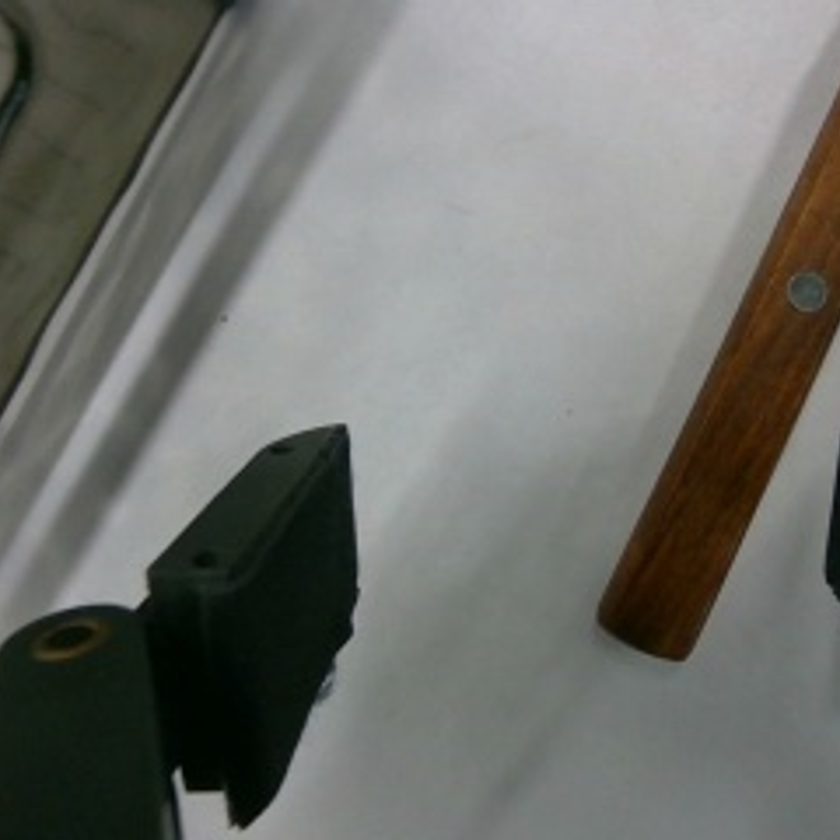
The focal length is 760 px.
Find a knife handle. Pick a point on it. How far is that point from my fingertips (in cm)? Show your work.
Where the fingertips would meet: pixel (595, 470), depth ≈ 11.4 cm
Knife handle: pixel (663, 586), depth ≈ 11.9 cm
Forward = object depth − fingertip depth = 11.9 − 11.4 = 0.5 cm
Right of the fingertips ≈ 1.1 cm
Down from the fingertips ≈ 1.9 cm
Distance = √(forward² + right² + down²) = √(0.5² + 1.1² + 1.9²) = 2.3 cm
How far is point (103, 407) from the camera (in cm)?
13.4
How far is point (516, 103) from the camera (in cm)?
12.5
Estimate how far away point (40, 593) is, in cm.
13.8
